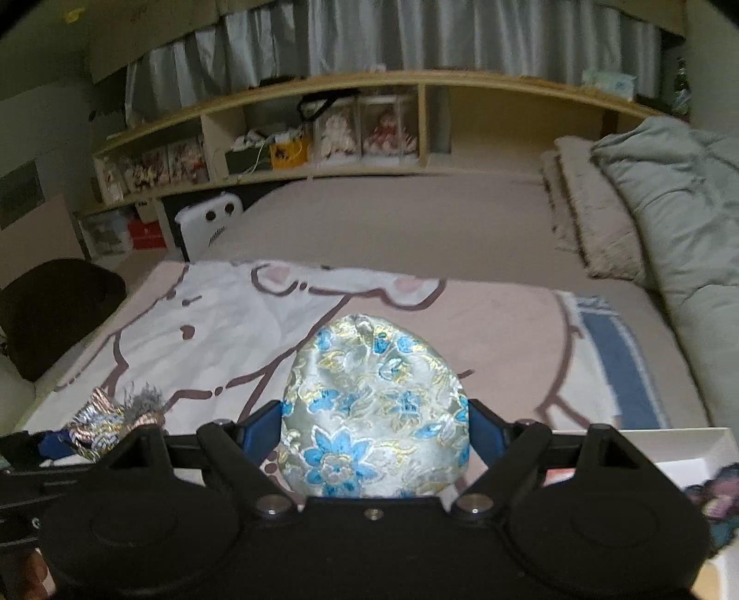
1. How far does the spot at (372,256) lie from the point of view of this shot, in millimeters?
Maybe 583 millimetres.
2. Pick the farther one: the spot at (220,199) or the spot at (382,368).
Looks like the spot at (220,199).
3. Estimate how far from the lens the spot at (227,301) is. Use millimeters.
477 millimetres from the camera.
